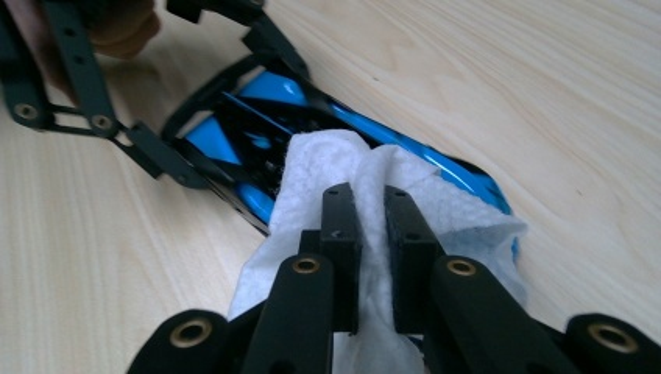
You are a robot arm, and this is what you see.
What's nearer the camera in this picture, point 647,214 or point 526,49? point 647,214
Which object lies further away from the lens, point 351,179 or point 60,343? point 60,343
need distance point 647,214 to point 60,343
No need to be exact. 235 millimeters
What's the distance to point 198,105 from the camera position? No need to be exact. 154 millimeters
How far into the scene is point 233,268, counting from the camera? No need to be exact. 142 millimeters
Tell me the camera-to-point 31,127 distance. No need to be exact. 128 millimeters
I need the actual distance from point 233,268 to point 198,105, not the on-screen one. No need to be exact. 75 millimeters
